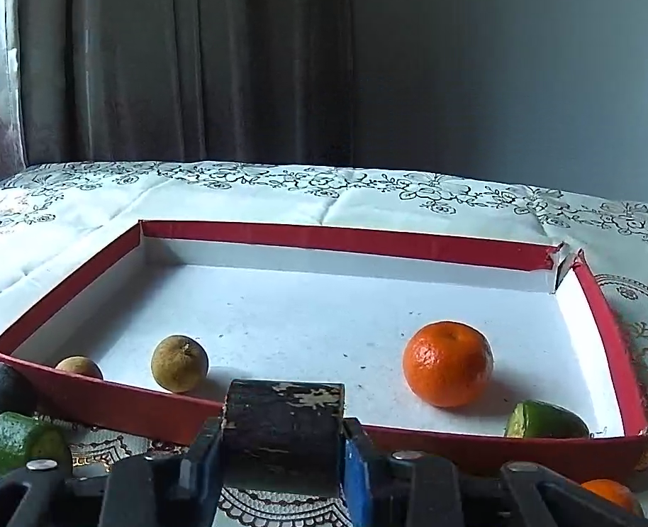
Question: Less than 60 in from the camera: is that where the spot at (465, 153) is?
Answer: yes

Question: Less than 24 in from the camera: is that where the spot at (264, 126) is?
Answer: no

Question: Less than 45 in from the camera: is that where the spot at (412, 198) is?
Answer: yes

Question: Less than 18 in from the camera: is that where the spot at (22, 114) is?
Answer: no

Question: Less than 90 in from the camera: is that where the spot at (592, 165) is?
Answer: yes

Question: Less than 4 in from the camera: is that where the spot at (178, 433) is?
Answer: no

